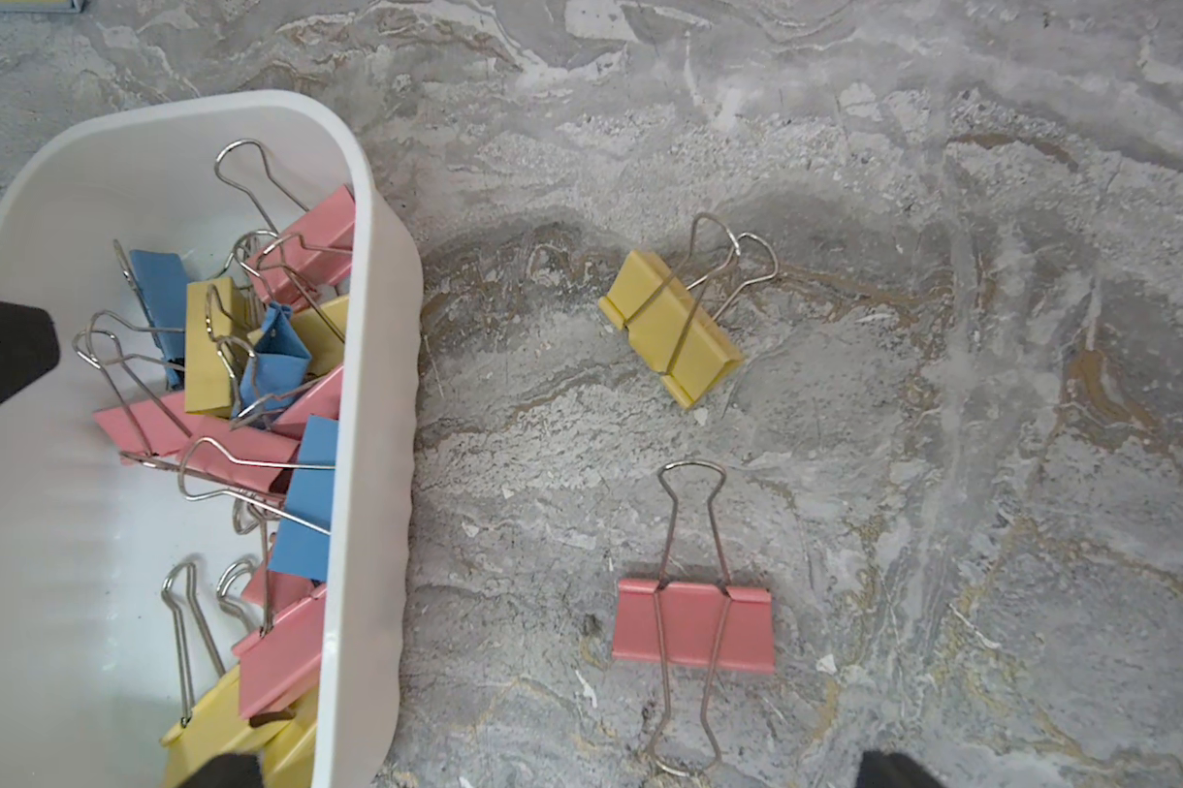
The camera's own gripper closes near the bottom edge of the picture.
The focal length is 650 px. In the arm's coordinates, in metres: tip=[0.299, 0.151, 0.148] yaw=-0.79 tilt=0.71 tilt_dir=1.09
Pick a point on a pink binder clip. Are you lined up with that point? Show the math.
Pink binder clip: at (701, 624)
Going straight down, the gripper lands at: (663, 665)
Gap right in the picture: about 0.012 m
Gap up in the picture: about 0.012 m
Picture right, in the arm's axes = (cos(yaw), sin(yaw)) = (cos(-0.79), sin(-0.79)) = (0.704, -0.710)
Picture up, in the arm's axes = (-sin(yaw), cos(yaw)) = (0.710, 0.704)
Move = gap right * picture right + gap up * picture up = 0.012 * (0.704, -0.710) + 0.012 * (0.710, 0.704) = (0.017, 0.000) m
Target = tip + move = (0.299, 0.151) + (0.017, 0.000) = (0.316, 0.151) m
Length of the move = sqrt(0.017^2 + 0.000^2) = 0.017 m
Lined up (within 0.02 m)? 0.017 < 0.02, so yes
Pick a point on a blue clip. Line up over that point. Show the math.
Blue clip: at (301, 551)
Going straight down, the gripper lands at: (663, 665)
Gap right in the picture: about -0.117 m
Gap up in the picture: about 0.033 m
Picture right, in the arm's axes = (cos(yaw), sin(yaw)) = (cos(-0.79), sin(-0.79)) = (0.704, -0.710)
Picture up, in the arm's axes = (-sin(yaw), cos(yaw)) = (0.710, 0.704)
Move = gap right * picture right + gap up * picture up = -0.117 * (0.704, -0.710) + 0.033 * (0.710, 0.704) = (-0.059, 0.106) m
Target = tip + move = (0.299, 0.151) + (-0.059, 0.106) = (0.240, 0.257) m
Length of the move = sqrt((-0.059)^2 + 0.106^2) = 0.121 m
Lined up already (within 0.02 m)? 0.121 >= 0.02, so no
